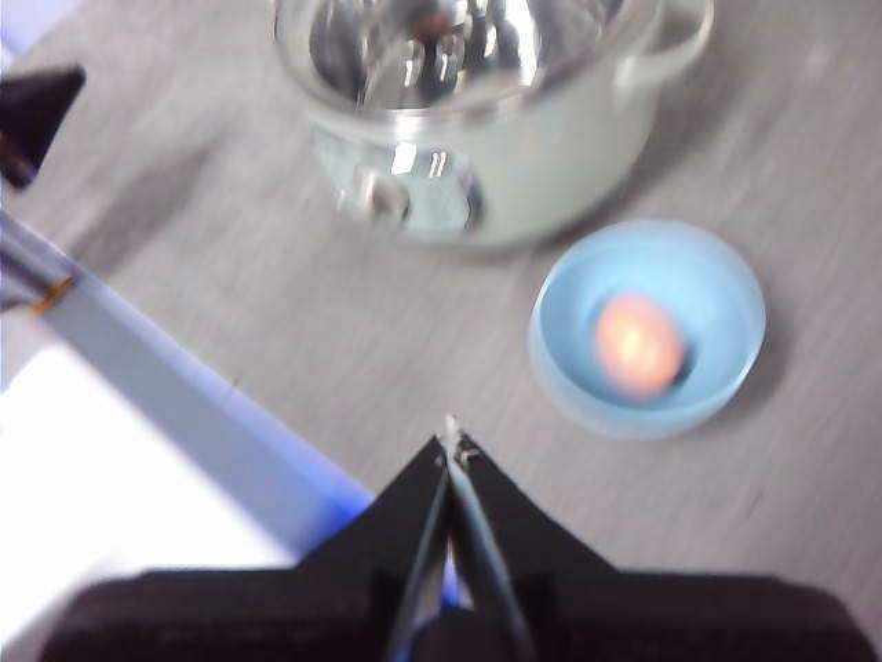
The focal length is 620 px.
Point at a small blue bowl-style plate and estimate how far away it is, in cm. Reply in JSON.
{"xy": [675, 262], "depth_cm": 37.5}
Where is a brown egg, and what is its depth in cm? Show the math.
Position in the image: (638, 341)
Endpoints: (603, 311), (673, 380)
Size in pixels = sqrt((673 - 603)^2 + (380 - 311)^2) = 98 px
Actual size: about 5.6 cm
Depth = focal length * actual size / size in pixels = 620 * 5.6 / 98 = 35.4 cm
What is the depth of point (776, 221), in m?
0.418
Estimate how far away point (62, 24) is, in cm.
74.0
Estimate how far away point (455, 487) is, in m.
0.109
